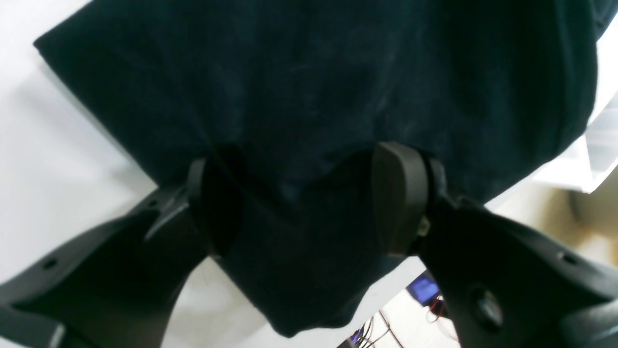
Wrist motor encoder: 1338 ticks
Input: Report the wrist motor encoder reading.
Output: 1338 ticks
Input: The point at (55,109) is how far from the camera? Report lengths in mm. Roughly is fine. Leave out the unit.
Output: 104
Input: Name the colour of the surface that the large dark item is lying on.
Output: White
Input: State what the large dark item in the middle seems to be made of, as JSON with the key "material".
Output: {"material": "fabric"}
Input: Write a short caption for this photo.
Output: Gripper over rumpled dark cloth
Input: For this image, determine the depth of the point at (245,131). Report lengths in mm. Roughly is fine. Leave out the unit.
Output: 104
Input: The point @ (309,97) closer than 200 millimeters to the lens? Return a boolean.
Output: True
